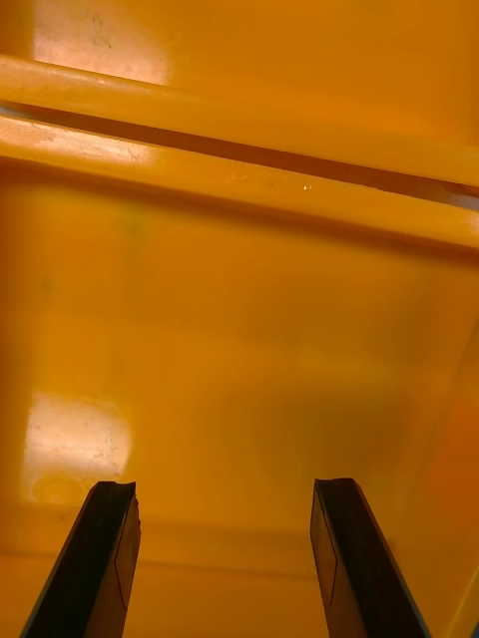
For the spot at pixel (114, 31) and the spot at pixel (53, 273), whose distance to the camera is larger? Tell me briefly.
The spot at pixel (53, 273) sits farther back.
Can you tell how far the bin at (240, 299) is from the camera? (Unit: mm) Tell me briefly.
Around 241 mm.
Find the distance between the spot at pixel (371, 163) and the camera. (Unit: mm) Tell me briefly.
That's 158 mm.
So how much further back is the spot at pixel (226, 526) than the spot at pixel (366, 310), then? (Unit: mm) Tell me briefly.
The spot at pixel (226, 526) is farther by 46 mm.
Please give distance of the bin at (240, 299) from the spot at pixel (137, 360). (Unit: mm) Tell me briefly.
Looks like 76 mm.
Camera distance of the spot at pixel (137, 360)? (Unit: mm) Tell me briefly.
Depth: 249 mm.
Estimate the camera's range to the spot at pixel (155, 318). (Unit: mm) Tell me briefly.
The spot at pixel (155, 318) sits about 242 mm away.
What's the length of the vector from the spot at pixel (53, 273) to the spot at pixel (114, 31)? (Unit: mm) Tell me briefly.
Roughly 132 mm in a straight line.
